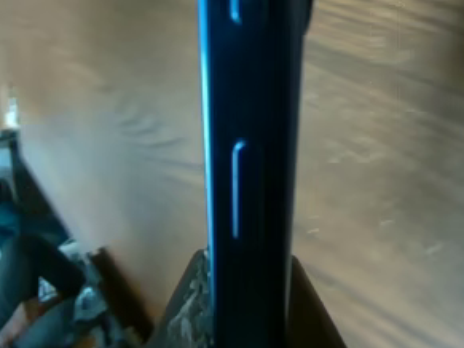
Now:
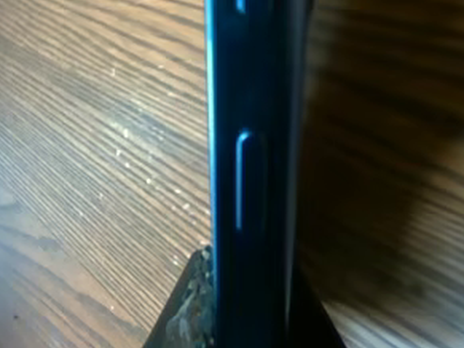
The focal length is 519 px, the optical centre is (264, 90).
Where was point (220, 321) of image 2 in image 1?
on the gripper
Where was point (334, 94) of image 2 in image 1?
out of view
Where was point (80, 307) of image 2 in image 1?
hidden
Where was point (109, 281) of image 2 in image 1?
hidden
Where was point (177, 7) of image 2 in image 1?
out of view
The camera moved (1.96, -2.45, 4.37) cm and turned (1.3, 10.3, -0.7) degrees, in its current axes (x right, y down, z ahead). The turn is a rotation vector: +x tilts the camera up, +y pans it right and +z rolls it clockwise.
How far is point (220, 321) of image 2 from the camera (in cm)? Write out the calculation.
In image 1: it moves with the camera, so can't triangulate
Estimated depth ≈ 6.5 cm
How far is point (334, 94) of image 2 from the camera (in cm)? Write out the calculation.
In image 1: out of view, so can't triangulate
Estimated depth ≈ 12.0 cm
